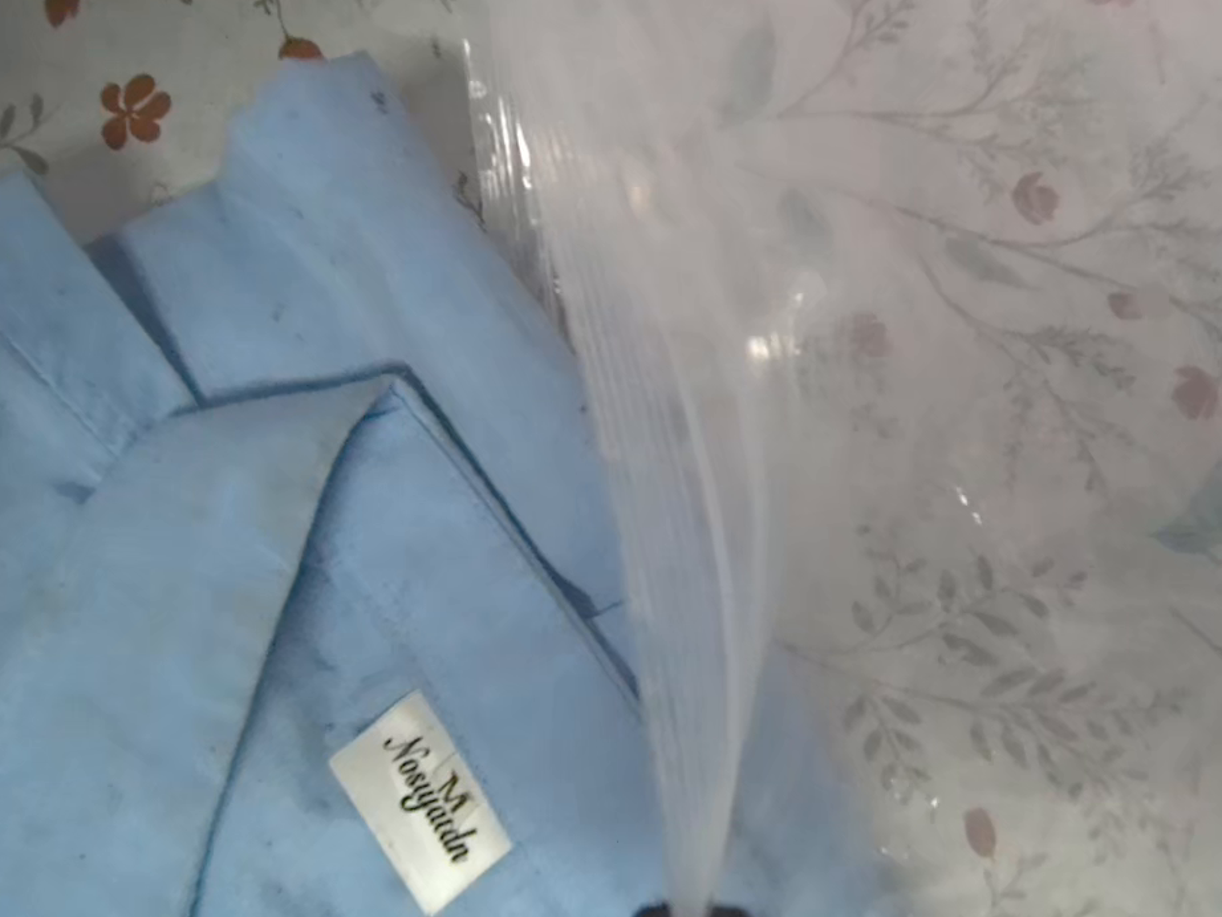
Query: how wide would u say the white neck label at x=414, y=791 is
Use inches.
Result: 0.8 in
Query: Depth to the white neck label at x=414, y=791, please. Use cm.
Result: 15.6 cm
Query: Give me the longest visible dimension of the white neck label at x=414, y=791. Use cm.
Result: 3.1 cm
